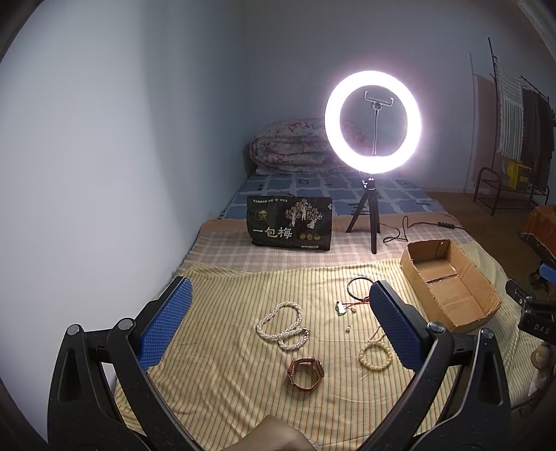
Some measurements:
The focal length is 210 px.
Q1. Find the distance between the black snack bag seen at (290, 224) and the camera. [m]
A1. Maybe 0.581 meters.

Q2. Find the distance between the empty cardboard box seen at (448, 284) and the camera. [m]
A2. Maybe 0.382 meters.

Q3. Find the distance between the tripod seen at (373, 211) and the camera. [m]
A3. Maybe 0.549 meters.

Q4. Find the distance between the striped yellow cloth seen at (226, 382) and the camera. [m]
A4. Maybe 0.272 meters.

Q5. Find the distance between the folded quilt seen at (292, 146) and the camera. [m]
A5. Maybe 1.227 meters.

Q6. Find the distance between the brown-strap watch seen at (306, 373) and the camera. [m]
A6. Maybe 0.284 meters.

